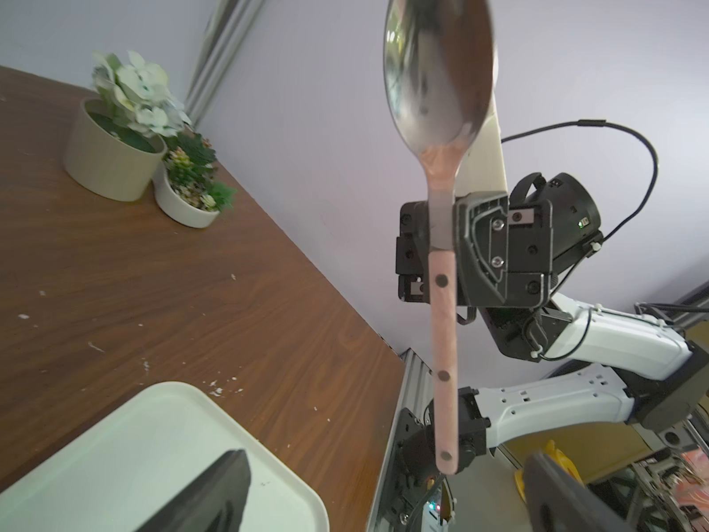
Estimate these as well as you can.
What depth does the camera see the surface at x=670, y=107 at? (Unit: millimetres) About 473 mm
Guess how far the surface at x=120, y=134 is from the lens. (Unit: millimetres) About 433 mm
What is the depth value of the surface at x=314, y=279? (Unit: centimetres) About 71.2 cm
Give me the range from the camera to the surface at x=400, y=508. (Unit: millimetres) About 387 mm
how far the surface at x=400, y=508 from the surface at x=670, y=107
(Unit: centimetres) About 74.1 cm
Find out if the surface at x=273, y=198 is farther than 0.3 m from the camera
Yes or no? Yes
